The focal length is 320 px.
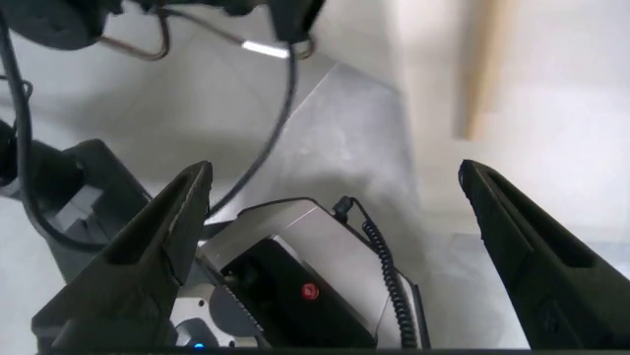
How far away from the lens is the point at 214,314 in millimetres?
431

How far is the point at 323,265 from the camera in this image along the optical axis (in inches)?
26.22

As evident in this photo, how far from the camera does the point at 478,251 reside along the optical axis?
0.649m

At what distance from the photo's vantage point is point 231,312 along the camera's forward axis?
44.2cm

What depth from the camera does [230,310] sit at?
1.454 feet

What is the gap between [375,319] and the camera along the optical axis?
0.607 meters

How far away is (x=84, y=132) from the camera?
0.745m

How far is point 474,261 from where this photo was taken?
0.647 m
